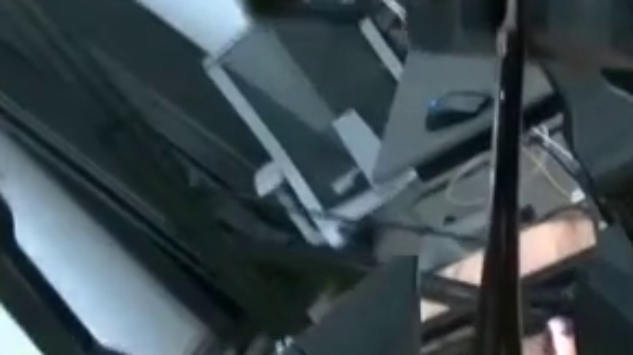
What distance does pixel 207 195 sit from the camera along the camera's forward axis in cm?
67.6

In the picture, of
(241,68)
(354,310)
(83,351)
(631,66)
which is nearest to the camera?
(354,310)

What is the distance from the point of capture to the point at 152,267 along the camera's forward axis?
10.521 feet

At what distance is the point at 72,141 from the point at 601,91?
268.3 cm

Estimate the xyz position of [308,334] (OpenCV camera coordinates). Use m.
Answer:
(0.000, 0.017, 0.078)

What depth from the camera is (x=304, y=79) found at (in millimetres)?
2076

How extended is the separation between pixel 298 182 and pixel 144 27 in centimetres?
149.1

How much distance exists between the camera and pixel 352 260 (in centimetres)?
66.6

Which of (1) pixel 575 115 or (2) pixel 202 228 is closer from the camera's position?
(1) pixel 575 115

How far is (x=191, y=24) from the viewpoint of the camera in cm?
357.4

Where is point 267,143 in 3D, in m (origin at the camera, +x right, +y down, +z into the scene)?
(-0.133, -0.100, 2.114)

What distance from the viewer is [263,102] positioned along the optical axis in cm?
207.9

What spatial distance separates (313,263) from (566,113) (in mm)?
270

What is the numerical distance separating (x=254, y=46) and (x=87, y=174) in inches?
47.69

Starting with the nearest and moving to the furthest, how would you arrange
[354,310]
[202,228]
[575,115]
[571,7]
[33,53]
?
[354,310] → [571,7] → [575,115] → [33,53] → [202,228]

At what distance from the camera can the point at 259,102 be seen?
207.9 centimetres

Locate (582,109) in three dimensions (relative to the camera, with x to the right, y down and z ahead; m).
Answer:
(0.217, -0.056, 0.548)

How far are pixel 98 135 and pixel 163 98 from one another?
2.406 metres

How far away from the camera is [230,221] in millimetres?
676

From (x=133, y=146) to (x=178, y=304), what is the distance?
2786 millimetres

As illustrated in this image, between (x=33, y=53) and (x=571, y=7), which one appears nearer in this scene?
(x=571, y=7)

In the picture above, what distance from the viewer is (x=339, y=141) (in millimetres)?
2131

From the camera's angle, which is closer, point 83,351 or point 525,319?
point 525,319
